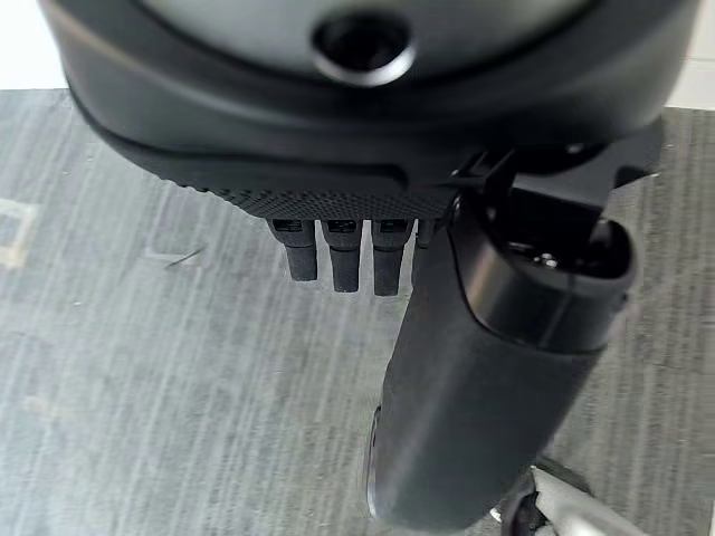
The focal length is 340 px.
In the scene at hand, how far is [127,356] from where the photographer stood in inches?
23.72

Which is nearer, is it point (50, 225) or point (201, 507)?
point (201, 507)

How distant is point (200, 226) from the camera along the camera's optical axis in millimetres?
613

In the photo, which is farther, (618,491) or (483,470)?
(618,491)

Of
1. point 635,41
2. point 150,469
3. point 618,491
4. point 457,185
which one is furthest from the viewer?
point 150,469

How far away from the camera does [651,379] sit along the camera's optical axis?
44.6 cm

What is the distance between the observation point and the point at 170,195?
2.100ft

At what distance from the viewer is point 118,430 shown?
588 millimetres

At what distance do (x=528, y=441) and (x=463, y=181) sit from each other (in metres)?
0.050

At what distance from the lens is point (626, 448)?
0.437 metres

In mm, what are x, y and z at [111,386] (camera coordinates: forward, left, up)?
(603, 468, -189)

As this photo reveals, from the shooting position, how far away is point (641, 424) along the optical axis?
43.8 cm

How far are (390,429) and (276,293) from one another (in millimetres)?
508

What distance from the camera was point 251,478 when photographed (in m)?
0.525

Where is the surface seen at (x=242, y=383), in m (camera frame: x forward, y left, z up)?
(0.547, 0.211, -0.166)

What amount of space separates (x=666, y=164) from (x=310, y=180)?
635 mm

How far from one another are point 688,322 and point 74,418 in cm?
100.2

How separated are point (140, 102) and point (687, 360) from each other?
0.608m

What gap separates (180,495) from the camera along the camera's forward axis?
54.5 cm

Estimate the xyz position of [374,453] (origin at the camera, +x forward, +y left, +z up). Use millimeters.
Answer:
(96, 0, -49)

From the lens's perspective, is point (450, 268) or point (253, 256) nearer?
point (450, 268)

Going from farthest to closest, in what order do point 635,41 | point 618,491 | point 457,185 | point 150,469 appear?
point 150,469, point 618,491, point 457,185, point 635,41

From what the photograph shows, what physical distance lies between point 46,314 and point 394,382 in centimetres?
87.8
